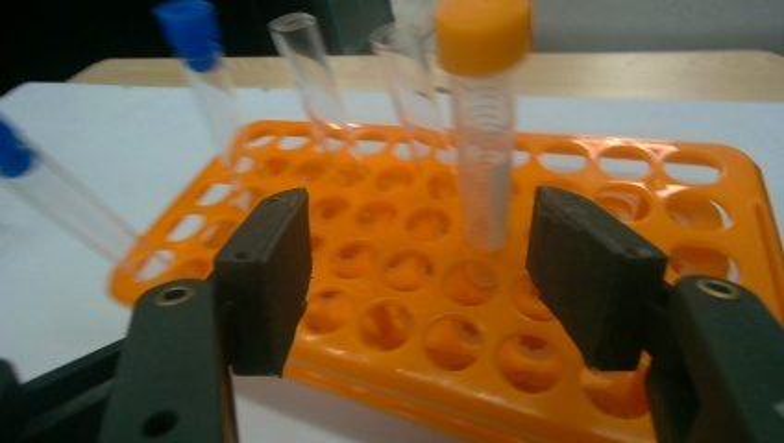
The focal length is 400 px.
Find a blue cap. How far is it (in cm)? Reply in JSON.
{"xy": [191, 23], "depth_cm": 13.0}
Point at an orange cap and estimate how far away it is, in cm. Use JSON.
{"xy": [483, 26], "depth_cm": 8.2}
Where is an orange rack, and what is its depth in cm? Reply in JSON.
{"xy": [433, 340], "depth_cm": 12.4}
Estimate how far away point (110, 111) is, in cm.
41.6
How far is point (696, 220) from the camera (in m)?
0.138
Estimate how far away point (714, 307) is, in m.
0.061
